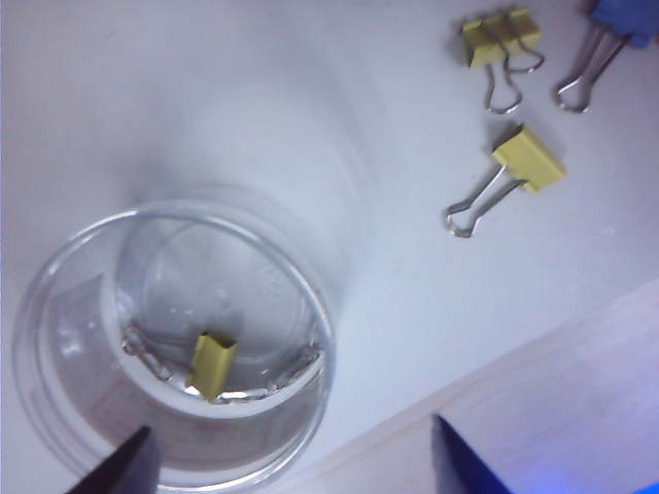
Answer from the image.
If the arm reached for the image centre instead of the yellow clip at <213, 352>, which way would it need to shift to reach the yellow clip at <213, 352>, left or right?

left

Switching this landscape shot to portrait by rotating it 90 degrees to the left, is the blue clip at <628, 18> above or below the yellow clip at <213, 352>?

above

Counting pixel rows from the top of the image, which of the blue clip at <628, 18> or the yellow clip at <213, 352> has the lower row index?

the blue clip

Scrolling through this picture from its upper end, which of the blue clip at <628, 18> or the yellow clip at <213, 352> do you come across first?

the blue clip

